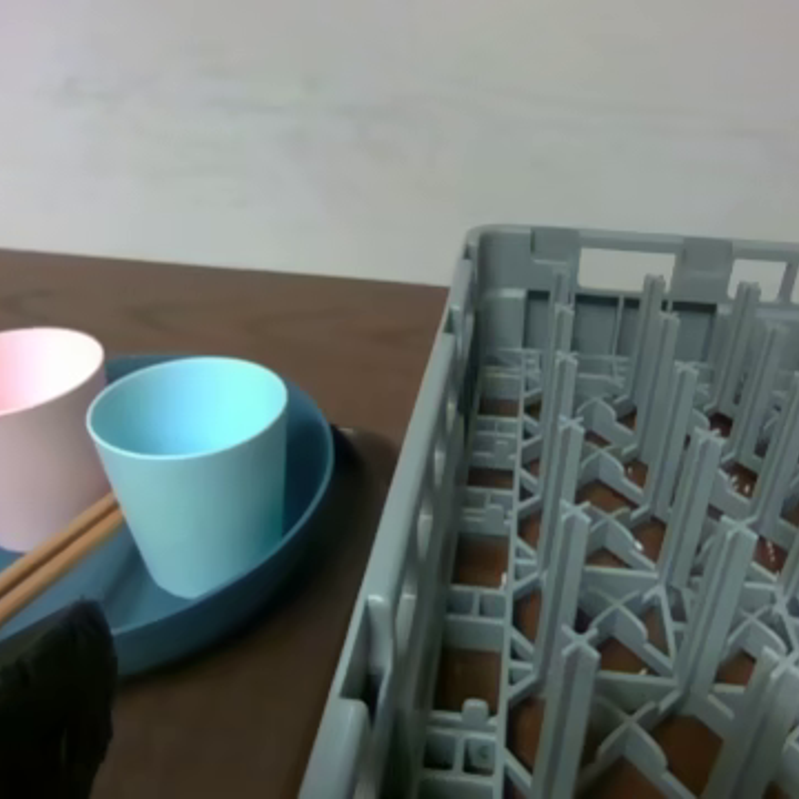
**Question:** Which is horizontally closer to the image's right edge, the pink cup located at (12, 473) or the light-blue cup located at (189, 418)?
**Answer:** the light-blue cup

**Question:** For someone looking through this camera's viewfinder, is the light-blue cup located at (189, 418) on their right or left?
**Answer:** left

